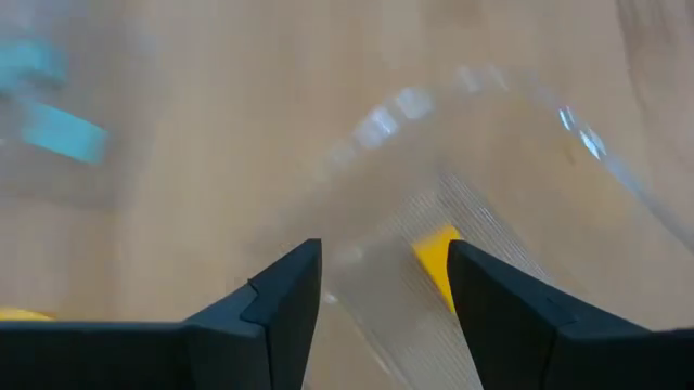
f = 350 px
Query: Which side of the gripper, right or left, faces toward the stray mint block at (56, 130) in the camera image?
Result: left
Query: On which side of the yellow block at (429, 248), right or left as the camera sees it, should a brace go so it doesn't tip when the gripper pushes it sideways?
Result: right
Query: If each object's y is its pixel distance from the top edge of the image, which is nearer zero, the stray mint block at (56, 130) or the yellow block at (429, 248)?
Result: the stray mint block
Query: Suppose the stray mint block at (56, 130) gets bumped rightward in the photo. Does that move it toward the centre?
Result: yes
